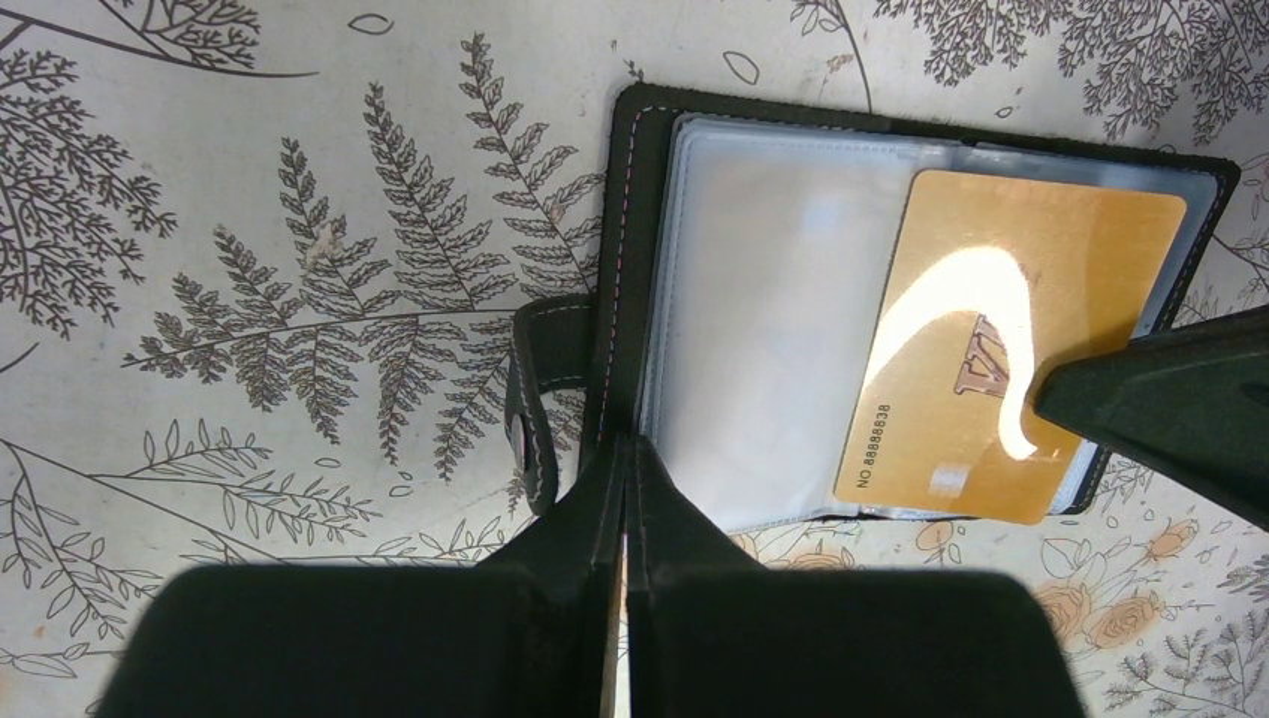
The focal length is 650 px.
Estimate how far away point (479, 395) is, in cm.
14.1
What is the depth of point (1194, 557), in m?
0.236
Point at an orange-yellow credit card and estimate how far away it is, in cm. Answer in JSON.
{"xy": [1028, 258], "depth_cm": 14.3}
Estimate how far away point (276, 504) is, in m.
0.140
